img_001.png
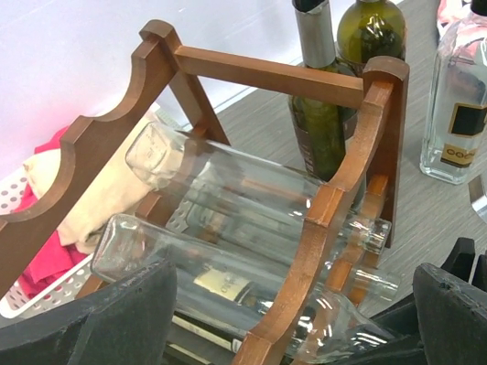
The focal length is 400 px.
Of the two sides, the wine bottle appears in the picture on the right.
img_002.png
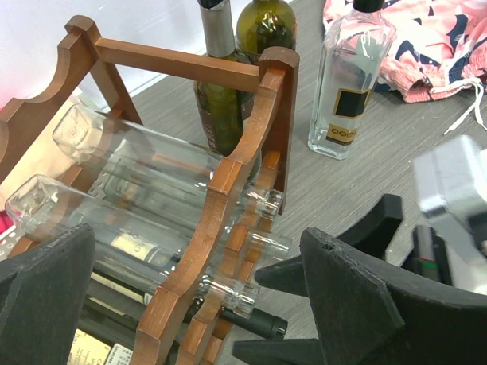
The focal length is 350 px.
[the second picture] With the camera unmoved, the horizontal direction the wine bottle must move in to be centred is right.
